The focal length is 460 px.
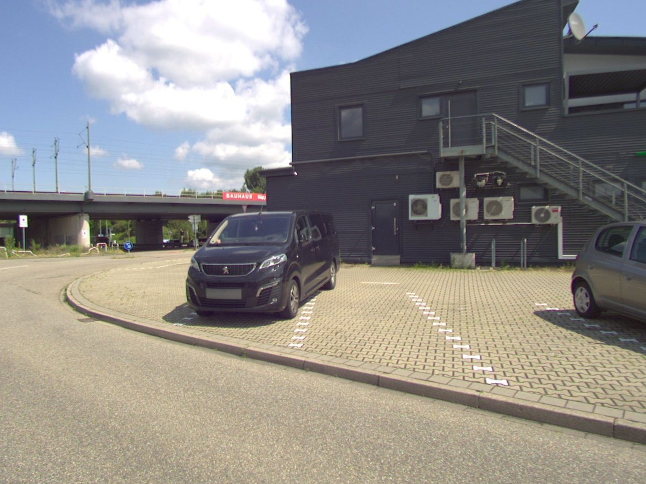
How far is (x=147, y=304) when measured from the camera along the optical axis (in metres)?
9.51

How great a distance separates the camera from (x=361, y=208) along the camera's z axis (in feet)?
56.2

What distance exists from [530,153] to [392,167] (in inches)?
172

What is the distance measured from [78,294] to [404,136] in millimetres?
11740

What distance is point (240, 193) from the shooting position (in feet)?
216

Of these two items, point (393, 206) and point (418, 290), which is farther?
point (393, 206)

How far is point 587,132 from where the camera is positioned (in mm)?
15256

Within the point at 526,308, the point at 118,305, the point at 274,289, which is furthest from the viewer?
the point at 118,305

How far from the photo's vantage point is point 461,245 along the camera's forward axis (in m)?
16.3

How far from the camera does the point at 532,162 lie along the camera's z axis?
14384 millimetres

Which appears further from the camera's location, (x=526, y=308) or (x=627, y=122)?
(x=627, y=122)

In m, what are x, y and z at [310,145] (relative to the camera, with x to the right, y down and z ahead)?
(-0.51, -3.62, 17.66)

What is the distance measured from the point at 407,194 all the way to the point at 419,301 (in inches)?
319

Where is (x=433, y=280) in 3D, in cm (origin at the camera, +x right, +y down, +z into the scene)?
(281, 97, 1221)

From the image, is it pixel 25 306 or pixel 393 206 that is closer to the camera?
pixel 25 306

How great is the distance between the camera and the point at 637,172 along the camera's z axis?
1493 centimetres

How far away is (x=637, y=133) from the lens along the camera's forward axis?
48.9 feet

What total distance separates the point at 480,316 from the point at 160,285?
8.40 m

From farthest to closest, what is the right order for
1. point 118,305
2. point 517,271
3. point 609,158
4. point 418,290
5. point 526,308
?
point 609,158
point 517,271
point 418,290
point 118,305
point 526,308

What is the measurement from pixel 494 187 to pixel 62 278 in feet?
52.6

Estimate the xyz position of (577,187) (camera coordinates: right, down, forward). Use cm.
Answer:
(731, -153, 1412)

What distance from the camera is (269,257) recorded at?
739 cm

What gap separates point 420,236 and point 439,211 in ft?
4.00
